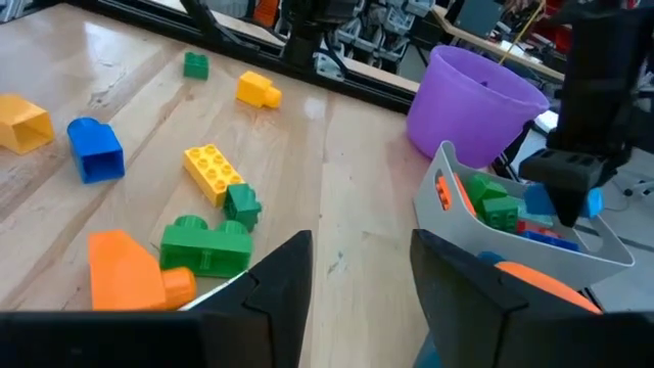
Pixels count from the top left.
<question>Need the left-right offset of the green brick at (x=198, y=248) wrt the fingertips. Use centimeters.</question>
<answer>Left by 10.4 cm.</answer>
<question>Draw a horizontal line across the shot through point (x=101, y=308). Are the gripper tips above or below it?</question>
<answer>Above.</answer>
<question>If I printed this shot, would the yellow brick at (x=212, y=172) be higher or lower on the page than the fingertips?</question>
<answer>Higher.</answer>
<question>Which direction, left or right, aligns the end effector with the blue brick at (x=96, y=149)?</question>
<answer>Left.</answer>
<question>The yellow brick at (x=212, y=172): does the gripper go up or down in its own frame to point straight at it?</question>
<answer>Down.</answer>
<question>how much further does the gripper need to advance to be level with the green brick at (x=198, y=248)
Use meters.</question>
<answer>~0.109 m.</answer>
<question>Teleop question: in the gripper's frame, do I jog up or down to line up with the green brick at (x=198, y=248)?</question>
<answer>Down.</answer>
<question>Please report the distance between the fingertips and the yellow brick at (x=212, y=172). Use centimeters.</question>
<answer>~23.4 cm.</answer>
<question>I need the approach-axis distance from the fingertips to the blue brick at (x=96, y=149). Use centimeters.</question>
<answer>~16.6 cm.</answer>
